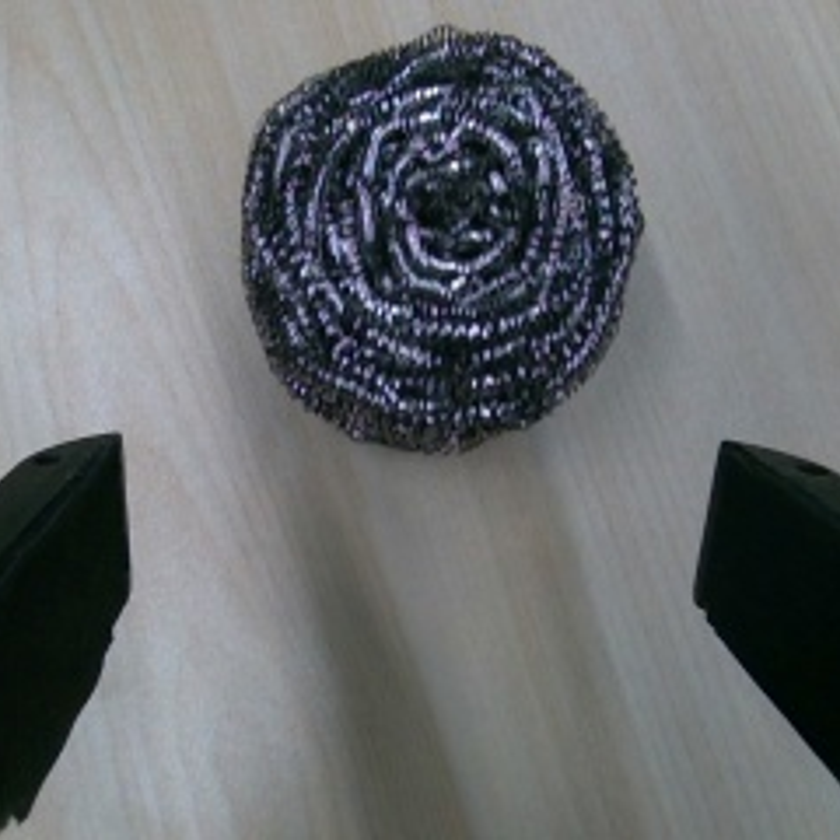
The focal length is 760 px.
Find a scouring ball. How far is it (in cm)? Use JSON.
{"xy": [439, 236], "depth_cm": 10.1}
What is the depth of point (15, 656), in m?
0.067
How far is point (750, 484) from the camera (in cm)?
8.4
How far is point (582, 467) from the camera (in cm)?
13.5
